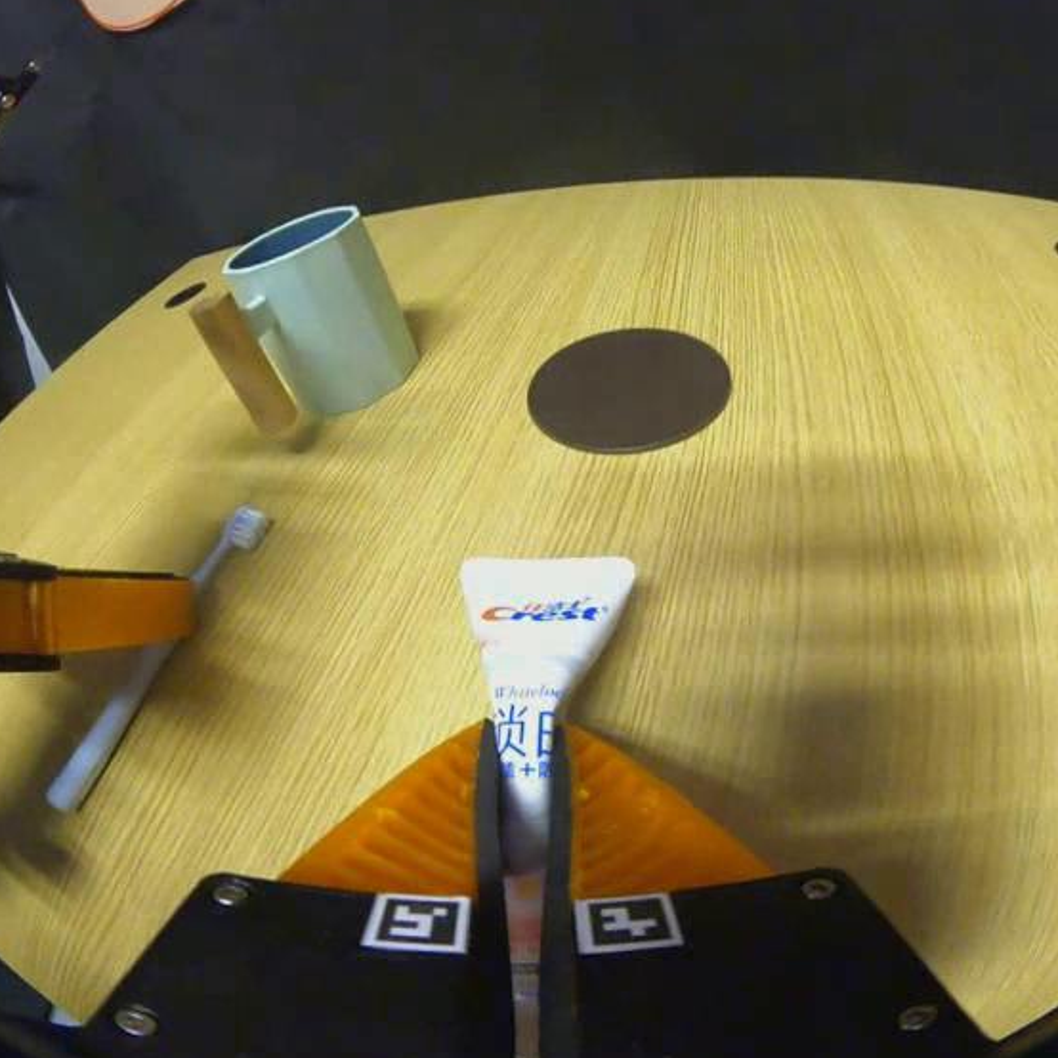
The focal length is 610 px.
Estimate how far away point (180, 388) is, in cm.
38.5
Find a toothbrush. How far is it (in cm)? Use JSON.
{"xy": [251, 520], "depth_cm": 24.8}
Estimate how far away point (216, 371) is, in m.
0.386
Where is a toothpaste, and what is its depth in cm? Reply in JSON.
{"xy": [539, 602], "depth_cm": 17.2}
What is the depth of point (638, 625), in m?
0.175
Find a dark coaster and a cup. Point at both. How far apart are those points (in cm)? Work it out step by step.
Dark coaster: at (633, 386), depth ~ 25.7 cm
Cup: at (310, 300), depth ~ 25.6 cm
Offset across the image ~ 15.0 cm
Depth offset = 25.7 - 25.6 = 0.1 cm
Straight-line distance = sqrt(offset across the image**2 + depth offset**2) = sqrt(15.0**2 + 0.1**2) = 15.0 cm
